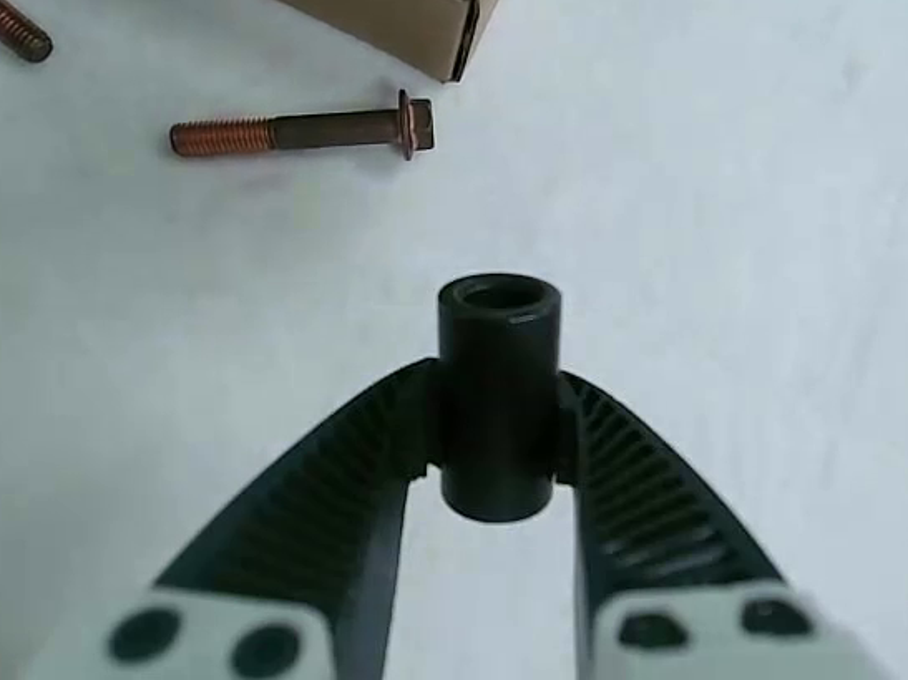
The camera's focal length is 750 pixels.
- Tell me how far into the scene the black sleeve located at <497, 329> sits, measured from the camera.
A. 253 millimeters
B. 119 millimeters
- B
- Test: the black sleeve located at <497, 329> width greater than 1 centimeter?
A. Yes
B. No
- A
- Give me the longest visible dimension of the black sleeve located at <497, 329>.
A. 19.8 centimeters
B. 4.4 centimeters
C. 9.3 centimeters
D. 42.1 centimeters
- B
